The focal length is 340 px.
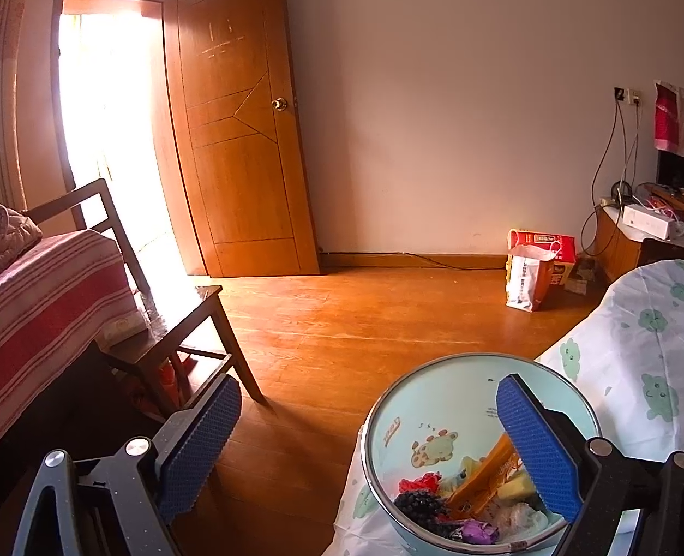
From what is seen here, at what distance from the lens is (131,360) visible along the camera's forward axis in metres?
0.672

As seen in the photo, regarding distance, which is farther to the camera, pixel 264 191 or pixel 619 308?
pixel 264 191

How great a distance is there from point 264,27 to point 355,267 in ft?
4.736

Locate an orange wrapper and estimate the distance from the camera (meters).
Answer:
[483, 479], 0.295 meters

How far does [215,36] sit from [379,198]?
132.1cm

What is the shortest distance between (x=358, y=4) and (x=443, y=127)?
2.633 ft

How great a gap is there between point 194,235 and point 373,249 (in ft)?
3.774

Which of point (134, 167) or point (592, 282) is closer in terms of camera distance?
point (592, 282)

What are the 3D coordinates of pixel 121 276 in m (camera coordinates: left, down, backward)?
(0.436, -0.006, -0.563)

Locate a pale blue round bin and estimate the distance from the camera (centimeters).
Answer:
(445, 408), 36.5 centimeters

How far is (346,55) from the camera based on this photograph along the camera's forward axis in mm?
1438

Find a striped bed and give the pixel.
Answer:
(14, 310)

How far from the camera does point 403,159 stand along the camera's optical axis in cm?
162.6

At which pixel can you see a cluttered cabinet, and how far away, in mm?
(641,233), 1008 mm

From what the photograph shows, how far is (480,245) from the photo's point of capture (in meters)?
1.726

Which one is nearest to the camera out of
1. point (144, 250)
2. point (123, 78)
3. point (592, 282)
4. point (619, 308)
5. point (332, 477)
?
point (619, 308)

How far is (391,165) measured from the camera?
165.6 centimetres

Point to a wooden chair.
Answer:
(189, 321)

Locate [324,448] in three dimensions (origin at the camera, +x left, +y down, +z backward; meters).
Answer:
(0.061, 0.511, -0.921)

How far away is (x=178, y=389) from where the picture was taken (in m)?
1.192

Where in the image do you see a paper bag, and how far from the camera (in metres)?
(529, 282), 1.301 metres

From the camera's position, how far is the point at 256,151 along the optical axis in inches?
65.45

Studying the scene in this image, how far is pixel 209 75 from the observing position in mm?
1501
